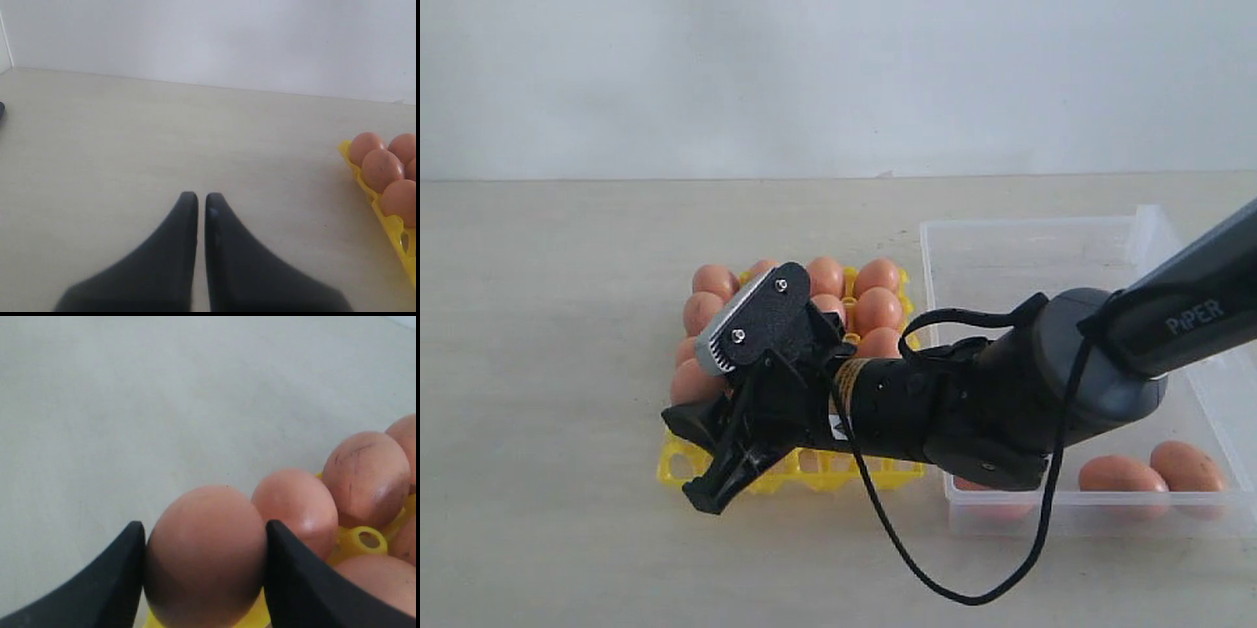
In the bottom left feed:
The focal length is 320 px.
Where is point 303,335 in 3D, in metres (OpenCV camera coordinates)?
(0.128, -0.163, 0.429)

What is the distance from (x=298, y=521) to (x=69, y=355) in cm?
35.6

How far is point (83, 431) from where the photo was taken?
286 millimetres

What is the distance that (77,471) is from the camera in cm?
25.0

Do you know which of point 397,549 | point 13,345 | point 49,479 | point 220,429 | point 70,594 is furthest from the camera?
point 13,345

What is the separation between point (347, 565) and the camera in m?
0.13

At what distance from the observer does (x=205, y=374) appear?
1.175 feet

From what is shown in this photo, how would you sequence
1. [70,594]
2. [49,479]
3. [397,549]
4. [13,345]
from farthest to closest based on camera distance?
1. [13,345]
2. [49,479]
3. [397,549]
4. [70,594]

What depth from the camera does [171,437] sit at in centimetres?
28.1

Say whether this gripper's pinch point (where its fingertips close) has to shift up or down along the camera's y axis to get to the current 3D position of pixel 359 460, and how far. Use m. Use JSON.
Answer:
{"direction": "up", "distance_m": 0.031}

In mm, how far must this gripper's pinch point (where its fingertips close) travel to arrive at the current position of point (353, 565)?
59

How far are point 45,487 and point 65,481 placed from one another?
0.56 inches

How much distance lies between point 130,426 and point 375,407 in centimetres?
23.5

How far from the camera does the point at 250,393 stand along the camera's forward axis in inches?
13.03

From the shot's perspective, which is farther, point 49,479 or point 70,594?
point 49,479

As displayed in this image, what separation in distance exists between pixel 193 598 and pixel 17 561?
0.16 m

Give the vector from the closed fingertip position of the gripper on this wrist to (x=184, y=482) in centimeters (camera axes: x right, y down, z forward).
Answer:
(-1.7, -1.4, 12.3)

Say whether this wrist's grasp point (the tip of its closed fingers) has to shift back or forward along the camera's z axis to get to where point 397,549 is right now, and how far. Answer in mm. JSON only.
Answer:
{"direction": "forward", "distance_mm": 29}

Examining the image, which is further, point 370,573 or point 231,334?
point 231,334

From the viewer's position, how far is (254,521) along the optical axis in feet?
0.33

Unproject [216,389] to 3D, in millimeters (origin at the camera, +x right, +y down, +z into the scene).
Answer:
(10, -73, 337)

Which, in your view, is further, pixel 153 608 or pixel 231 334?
pixel 231 334

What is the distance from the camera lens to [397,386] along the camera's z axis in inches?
13.47

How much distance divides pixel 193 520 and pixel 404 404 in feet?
1.01

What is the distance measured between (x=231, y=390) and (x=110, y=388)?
0.13m

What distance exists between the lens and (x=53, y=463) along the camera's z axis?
25.7cm

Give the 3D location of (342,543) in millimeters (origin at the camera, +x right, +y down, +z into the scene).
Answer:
(67, 42, 158)
